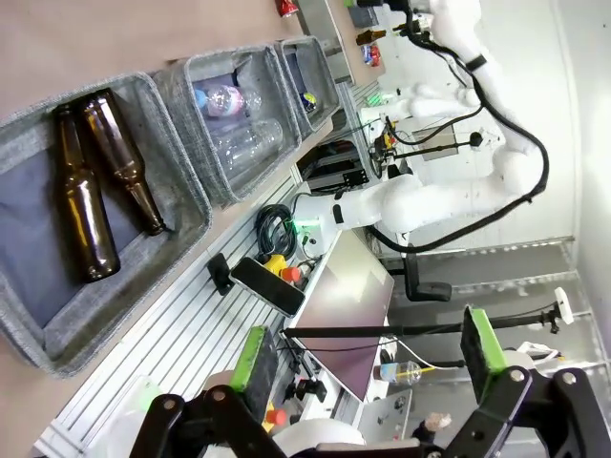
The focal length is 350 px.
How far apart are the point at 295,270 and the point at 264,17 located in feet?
2.186

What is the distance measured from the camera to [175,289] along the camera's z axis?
2.095ft

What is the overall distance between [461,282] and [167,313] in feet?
10.894

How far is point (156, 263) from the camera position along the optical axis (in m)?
0.409

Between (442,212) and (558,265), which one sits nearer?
(442,212)

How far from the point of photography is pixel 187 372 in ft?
2.039

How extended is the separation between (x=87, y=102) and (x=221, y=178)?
0.670 ft

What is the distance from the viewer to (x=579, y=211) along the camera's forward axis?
8.998 ft

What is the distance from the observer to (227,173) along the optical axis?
58.5 centimetres

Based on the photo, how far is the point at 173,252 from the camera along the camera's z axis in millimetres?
417

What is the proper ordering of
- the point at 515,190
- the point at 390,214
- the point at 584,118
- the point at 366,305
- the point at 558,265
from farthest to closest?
the point at 558,265, the point at 584,118, the point at 366,305, the point at 390,214, the point at 515,190

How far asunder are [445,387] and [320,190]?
6.306 ft

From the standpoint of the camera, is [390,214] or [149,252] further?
[390,214]

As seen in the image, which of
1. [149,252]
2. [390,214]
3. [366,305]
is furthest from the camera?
[366,305]

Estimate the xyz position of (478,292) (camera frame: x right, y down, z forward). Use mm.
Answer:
(1738, 585, 3157)

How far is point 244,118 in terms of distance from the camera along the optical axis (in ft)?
2.157

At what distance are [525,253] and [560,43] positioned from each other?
2.197m

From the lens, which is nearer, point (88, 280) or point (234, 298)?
point (88, 280)

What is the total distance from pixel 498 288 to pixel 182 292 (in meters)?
3.306

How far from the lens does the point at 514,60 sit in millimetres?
2326

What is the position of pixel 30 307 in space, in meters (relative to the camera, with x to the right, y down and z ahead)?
(-0.282, 0.075, 0.268)

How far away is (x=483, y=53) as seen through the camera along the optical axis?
614 millimetres

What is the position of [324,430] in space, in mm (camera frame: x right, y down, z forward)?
(21, 230, 360)
